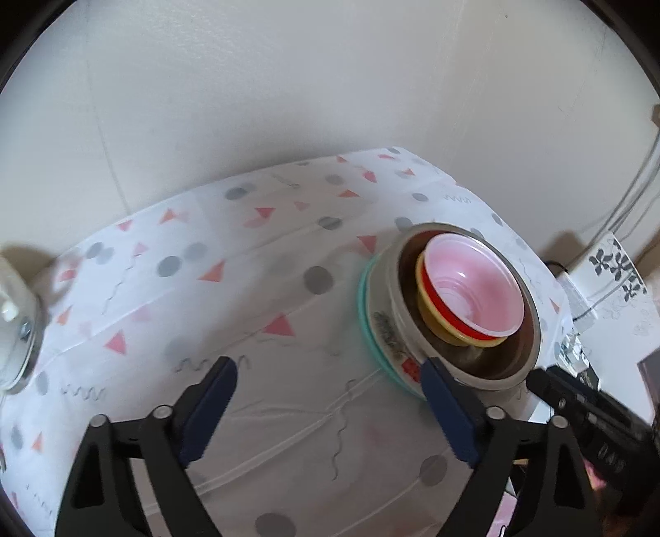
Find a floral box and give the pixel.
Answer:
(619,269)

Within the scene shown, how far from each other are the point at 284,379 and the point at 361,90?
21.30 inches

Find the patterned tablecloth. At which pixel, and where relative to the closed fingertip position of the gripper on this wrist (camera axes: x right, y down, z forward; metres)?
(289, 256), offset (-0.042, -0.068, 0.155)

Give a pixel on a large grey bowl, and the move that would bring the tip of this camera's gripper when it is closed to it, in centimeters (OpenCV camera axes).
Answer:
[388, 306], offset (5.5, -1.7, 8.5)

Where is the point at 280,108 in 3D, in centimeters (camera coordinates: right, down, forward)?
(-7.8, -30.2, 35.0)

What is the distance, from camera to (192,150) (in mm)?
308

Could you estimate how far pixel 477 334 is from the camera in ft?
0.622

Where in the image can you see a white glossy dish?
(17, 322)

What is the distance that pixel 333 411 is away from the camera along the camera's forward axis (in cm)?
19.5

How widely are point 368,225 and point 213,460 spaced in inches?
12.87

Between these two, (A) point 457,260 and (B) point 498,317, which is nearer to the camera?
(B) point 498,317

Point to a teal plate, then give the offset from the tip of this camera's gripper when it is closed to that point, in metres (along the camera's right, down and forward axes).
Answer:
(363,314), offset (0.036, -0.007, 0.110)

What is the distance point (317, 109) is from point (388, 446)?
0.522m

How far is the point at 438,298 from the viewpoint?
204mm

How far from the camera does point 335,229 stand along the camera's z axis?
324mm

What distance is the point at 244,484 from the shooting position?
0.146m

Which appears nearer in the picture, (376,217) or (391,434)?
(391,434)

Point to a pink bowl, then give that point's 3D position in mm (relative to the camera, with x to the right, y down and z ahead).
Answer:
(470, 285), at (174, 0, 268)

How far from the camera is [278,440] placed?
6.84 inches

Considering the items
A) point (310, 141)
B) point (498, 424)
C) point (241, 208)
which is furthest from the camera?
point (310, 141)

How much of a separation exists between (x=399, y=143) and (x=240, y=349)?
675 millimetres

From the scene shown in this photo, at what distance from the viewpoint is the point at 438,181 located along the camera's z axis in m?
0.456

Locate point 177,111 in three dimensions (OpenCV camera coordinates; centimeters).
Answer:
(-20.8, -24.3, 24.4)
